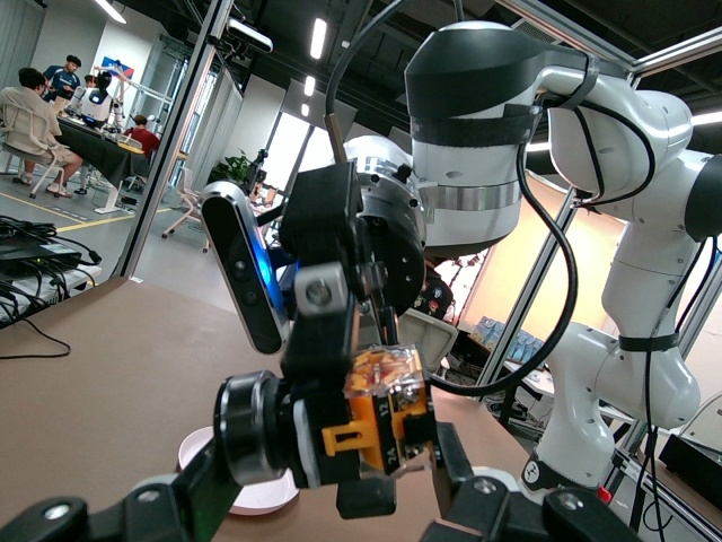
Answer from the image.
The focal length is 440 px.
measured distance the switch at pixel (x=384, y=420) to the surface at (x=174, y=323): 40.6 inches
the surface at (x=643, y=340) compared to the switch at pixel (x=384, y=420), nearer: the switch at pixel (x=384, y=420)
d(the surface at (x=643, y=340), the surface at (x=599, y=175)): 11.5 inches
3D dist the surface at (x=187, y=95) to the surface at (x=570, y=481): 45.8 inches
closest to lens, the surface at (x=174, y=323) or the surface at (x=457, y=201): the surface at (x=457, y=201)
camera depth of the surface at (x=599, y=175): 19.4 inches
